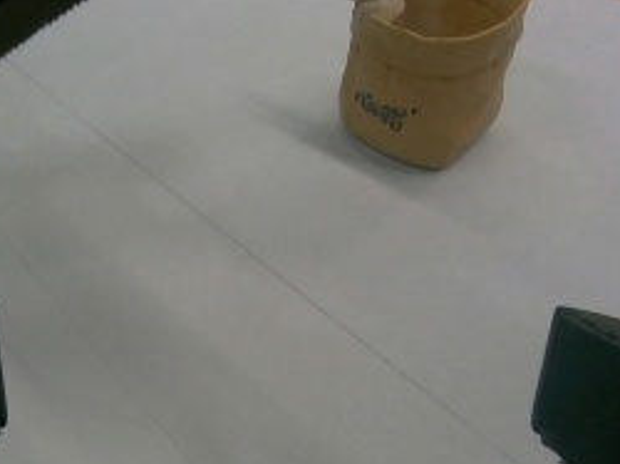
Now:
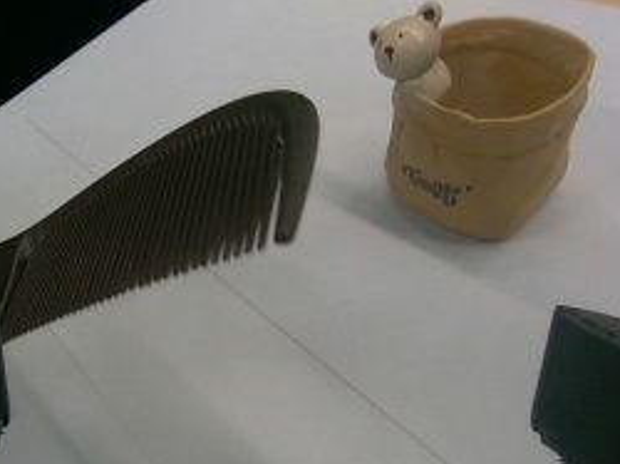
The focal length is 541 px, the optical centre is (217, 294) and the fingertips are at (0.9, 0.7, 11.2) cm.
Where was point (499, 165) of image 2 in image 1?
[442, 86]
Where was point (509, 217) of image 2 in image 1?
[448, 143]
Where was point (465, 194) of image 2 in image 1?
[409, 118]
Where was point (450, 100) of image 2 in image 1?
[402, 24]
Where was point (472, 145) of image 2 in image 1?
[419, 65]
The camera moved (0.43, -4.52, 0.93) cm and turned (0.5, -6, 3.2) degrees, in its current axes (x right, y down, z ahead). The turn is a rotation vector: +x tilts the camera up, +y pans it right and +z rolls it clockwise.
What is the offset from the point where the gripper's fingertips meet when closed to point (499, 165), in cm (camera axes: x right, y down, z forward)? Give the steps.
In image 1: (442, 86)
Lens distortion: small
With the camera's turn undone = (442, 86) rotated by (-0.5, 6, -3.2) degrees = (498, 67)
Disparity in y = 67 − 165 = -98 px
Pixels from centre = 67 − 294 = -227 px
Depth = (focal length × move down − pixels from centre × move ahead) / disparity = (541 × (-4.52) − (-227) × 0.93) / (-98) = (-2445.32 − (-211.11)) / (-98) = -2234.21 / (-98) = 22.8 cm
Right of the camera ≈ 12.0 cm
Down from the camera ≈ -5.5 cm
Offset = (right, down, depth) − fingertips = (12.0, -5.5, 22.8) − (0.9, 0.7, 11.2) = (11.1, -6.2, 11.6) cm
Between the fingers? no
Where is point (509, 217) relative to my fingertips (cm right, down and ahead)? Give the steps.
In image 1: (448, 143)
Lens distortion: small
With the camera's turn undone = (448, 143) rotated by (-0.5, 6, -3.2) degrees = (508, 126)
Disparity in y = 126 − 217 = -91 px
Pixels from centre = 126 − 294 = -168 px
Depth = (focal length × move down − pixels from centre × move ahead) / disparity = (541 × (-4.52) − (-168) × 0.93) / (-91) = (-2445.32 − (-156.24)) / (-91) = -2289.08 / (-91) = 25.2 cm
Right of the camera = (x − centre x) × depth / focal length = (509 − 217) × 25.2 / 541 = 13.6 cm
Down from the camera = (y − centre y) × depth / focal length = (217 − 294) × 25.2 / 541 = -3.6 cm
Offset = (right, down, depth) − fingertips = (13.6, -3.6, 25.2) − (0.9, 0.7, 11.2) = (12.7, -4.3, 14.0) cm
Between the fingers? no
